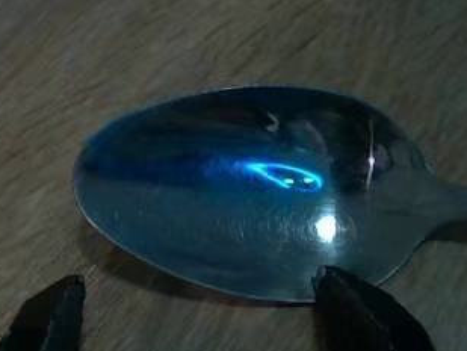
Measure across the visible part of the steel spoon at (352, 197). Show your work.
Real span: about 3.2 cm
Opposite edges: (352, 99), (352, 273)
Span in pixels = 273 - 99 = 174 px
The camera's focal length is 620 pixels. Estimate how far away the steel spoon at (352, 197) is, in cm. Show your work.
Distance from the camera = focal length * real span / span in pixels = 620 * 3.2 / 174 = 11.4 cm
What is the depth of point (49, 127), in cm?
15.7
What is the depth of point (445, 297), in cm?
11.1
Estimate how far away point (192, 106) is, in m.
0.116
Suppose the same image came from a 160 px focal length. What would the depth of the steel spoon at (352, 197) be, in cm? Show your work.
Distance from the camera = focal length * real span / span in pixels = 160 * 3.2 / 174 = 2.9 cm
